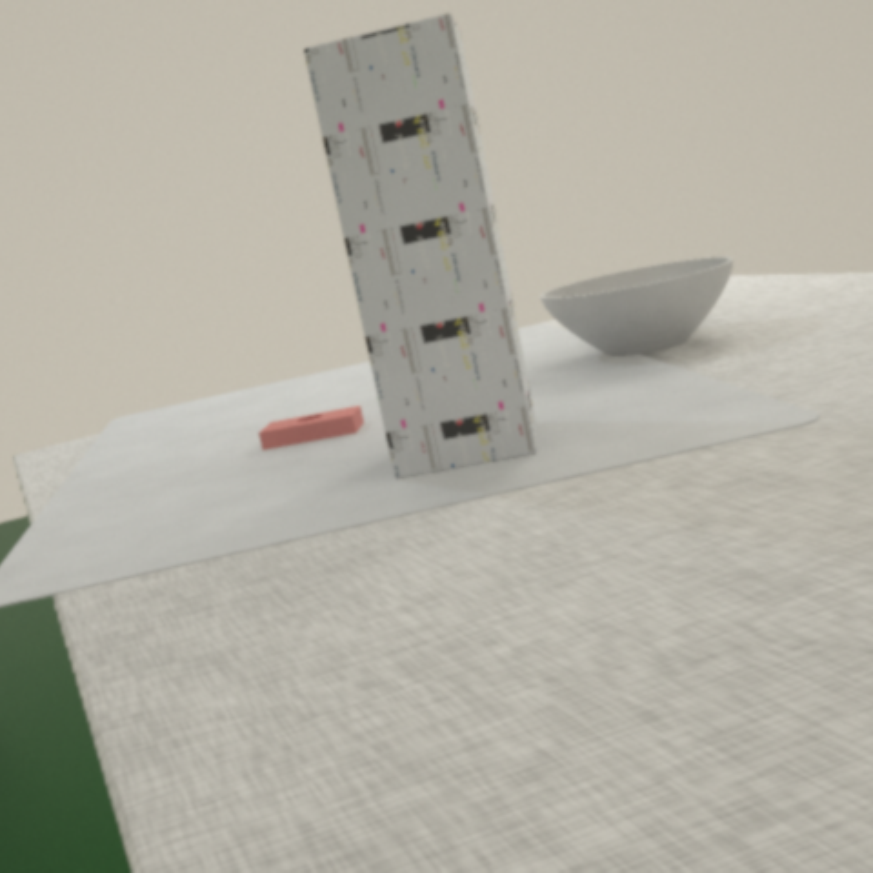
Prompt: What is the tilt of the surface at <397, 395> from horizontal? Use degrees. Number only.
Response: 90

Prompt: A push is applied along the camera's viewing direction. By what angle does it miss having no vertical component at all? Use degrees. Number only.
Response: 10

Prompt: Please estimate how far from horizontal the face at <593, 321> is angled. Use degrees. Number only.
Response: 54

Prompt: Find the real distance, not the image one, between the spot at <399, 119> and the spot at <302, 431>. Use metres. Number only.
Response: 0.260

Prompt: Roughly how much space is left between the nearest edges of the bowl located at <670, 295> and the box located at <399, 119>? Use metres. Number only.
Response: 0.151

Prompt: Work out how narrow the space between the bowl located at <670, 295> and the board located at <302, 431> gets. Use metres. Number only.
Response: 0.154

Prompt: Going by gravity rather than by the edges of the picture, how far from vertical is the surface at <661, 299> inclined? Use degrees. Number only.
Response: 29

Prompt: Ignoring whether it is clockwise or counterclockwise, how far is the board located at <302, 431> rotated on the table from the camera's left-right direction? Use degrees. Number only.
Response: 5

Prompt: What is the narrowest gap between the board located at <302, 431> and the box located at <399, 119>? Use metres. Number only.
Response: 0.084

